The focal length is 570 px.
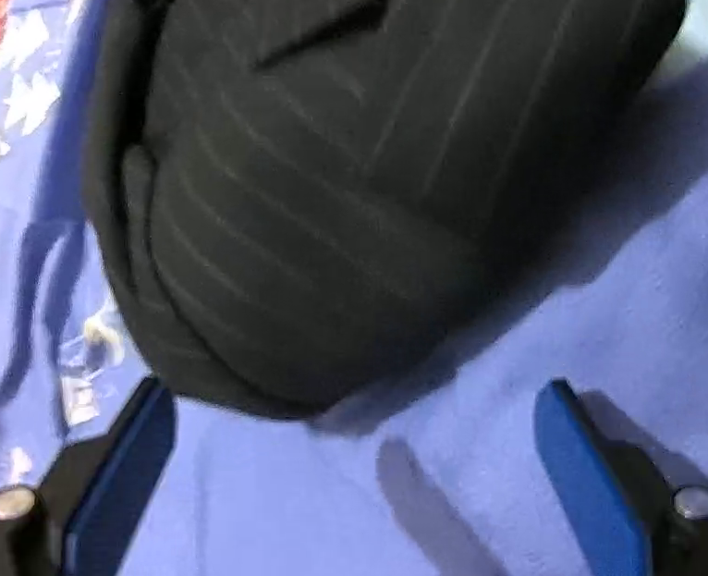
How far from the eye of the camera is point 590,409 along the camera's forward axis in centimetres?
11.5

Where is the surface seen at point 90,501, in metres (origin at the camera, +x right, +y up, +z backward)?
(-0.040, -0.033, -0.076)

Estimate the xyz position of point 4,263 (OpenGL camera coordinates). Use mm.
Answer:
(-409, 22, -576)

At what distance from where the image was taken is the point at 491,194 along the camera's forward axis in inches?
3.87

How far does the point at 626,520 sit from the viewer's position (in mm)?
72

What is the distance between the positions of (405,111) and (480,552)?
0.337 ft

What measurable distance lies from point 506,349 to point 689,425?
1.83 inches

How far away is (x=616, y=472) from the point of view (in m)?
0.08

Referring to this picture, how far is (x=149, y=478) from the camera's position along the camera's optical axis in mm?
98

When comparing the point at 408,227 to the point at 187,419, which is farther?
the point at 187,419

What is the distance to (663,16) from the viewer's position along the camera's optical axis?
7.7 centimetres

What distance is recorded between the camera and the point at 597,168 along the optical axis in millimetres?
116

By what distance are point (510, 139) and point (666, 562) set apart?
72mm

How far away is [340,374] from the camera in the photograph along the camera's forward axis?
13.8cm

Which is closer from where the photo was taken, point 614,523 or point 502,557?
point 614,523

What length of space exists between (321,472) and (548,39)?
13.6 cm

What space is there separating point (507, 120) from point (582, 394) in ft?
0.20

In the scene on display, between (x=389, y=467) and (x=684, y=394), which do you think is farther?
(x=389, y=467)

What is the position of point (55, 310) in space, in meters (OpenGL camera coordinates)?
(-0.337, -0.029, -0.583)

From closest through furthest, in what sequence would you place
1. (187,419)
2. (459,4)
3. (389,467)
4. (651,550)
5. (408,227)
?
1. (651,550)
2. (459,4)
3. (408,227)
4. (389,467)
5. (187,419)

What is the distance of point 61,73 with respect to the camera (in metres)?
0.54

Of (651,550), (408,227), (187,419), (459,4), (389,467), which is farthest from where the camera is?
(187,419)
